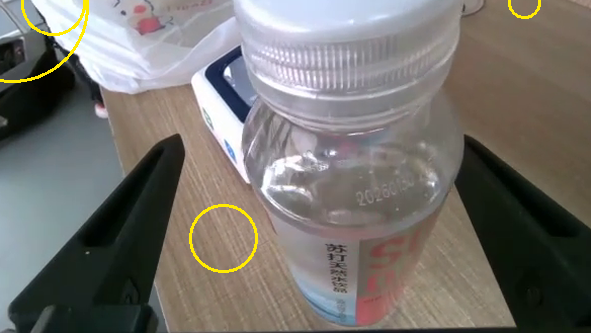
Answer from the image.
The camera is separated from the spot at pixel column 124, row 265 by 7.6 cm.
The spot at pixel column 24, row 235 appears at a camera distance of 108.6 cm.
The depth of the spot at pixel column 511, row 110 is 26.6 cm.
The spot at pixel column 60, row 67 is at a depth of 138.2 cm.
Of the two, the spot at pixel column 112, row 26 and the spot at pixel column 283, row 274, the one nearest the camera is the spot at pixel column 283, row 274.
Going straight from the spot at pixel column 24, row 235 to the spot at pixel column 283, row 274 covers 126.8 cm.
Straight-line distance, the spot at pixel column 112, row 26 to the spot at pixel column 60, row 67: 141.9 cm.
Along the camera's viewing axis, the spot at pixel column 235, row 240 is 23.9 cm out.
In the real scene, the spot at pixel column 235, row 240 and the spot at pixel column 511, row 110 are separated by 23.8 cm, point to point.
